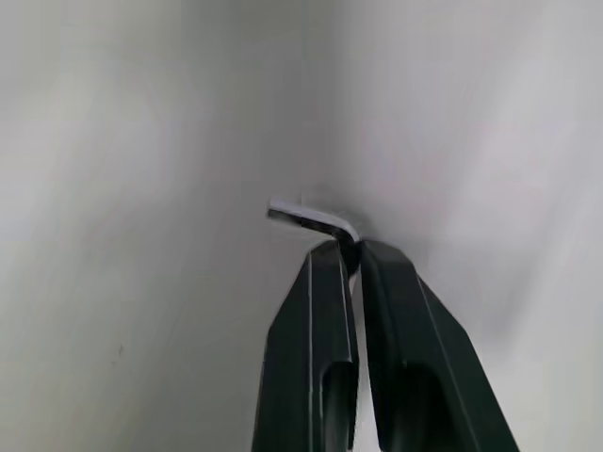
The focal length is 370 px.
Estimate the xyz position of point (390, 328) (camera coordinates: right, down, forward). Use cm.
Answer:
(1.6, 1.8, 6.4)

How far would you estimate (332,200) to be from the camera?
10.3 cm

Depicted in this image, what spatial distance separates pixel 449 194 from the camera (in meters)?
0.10

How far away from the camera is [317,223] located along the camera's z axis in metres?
0.10

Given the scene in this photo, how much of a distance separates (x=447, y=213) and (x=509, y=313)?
31mm

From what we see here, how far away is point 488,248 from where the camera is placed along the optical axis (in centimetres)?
9.9

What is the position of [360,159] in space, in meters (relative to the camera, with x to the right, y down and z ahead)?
(0.018, -0.018, 0.103)

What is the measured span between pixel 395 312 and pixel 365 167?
49mm

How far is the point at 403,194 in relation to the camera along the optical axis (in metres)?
0.10

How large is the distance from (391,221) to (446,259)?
1.8cm

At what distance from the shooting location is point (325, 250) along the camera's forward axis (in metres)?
0.09

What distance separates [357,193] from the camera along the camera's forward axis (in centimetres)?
10.3

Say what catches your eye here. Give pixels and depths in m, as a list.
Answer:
- loose hex key (311, 218): 0.098 m

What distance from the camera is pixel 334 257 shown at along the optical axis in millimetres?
80

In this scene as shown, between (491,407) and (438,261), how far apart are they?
0.05m
